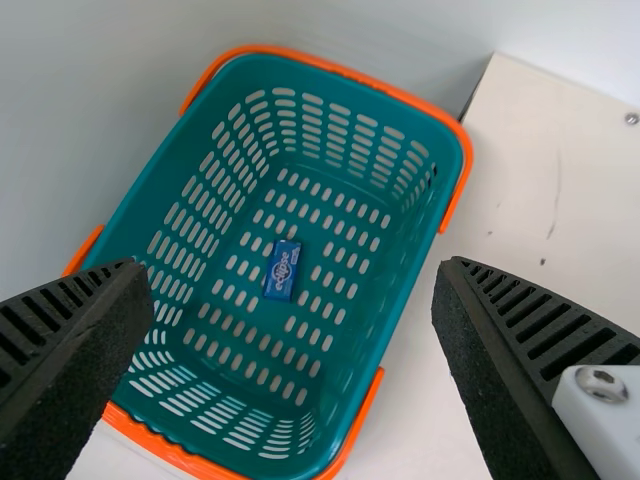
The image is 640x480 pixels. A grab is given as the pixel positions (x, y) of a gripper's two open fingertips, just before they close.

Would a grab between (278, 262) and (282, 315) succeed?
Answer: No

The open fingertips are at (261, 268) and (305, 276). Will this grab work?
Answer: Yes

